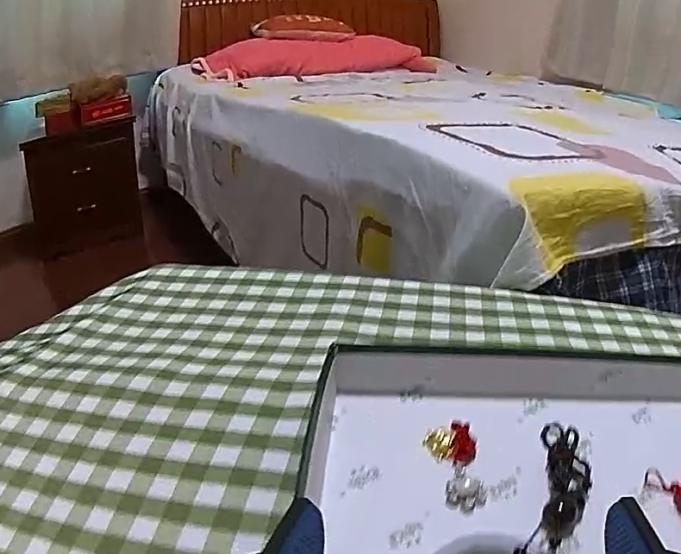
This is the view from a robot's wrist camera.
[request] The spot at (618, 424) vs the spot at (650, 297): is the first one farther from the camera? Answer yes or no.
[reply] No.
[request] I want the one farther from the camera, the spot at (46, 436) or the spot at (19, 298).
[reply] The spot at (19, 298).
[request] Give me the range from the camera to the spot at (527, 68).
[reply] 222.4 cm.
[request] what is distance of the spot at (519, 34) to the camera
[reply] 222.5 cm.
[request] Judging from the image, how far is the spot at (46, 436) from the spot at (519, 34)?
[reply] 249.6 cm.
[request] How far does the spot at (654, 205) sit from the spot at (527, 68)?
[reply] 191.8 cm.
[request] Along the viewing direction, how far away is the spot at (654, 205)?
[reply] 57.7 cm.
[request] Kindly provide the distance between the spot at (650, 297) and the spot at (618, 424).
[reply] 38.1 cm.
